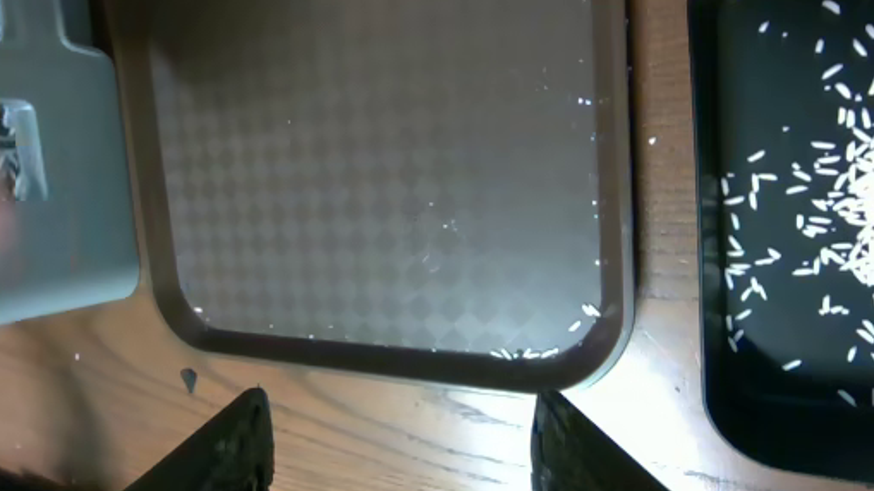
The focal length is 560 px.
the 3d offset from hand to the black tray at <375, 100> in hand frame
Measure in mm. -> 11 to the left, 14 up and 215 forward
